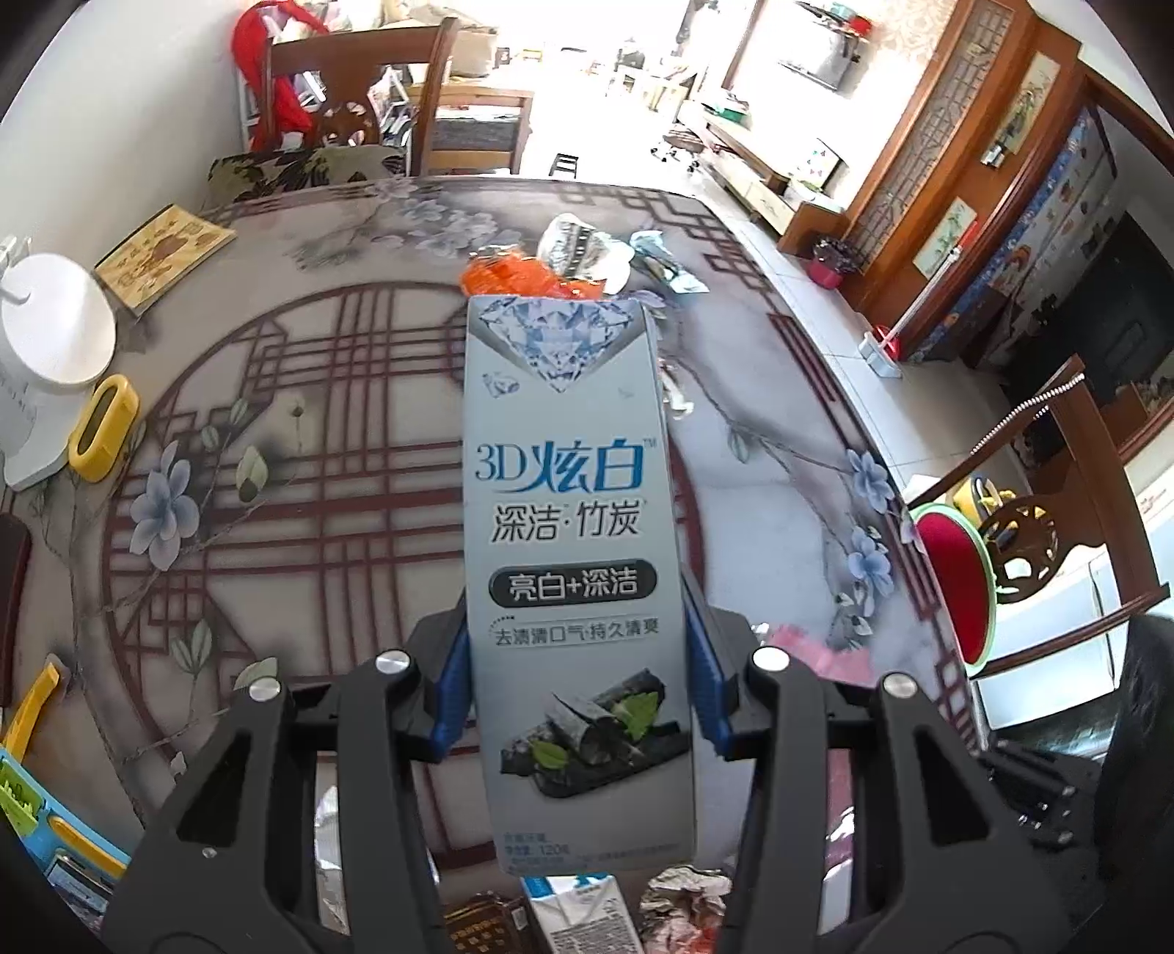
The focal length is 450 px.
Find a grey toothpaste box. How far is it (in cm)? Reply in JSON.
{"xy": [573, 558], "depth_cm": 9.6}
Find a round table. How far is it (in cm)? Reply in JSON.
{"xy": [353, 470], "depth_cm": 26.1}
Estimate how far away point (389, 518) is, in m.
0.251
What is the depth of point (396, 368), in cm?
31.0
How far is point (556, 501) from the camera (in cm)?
9.9
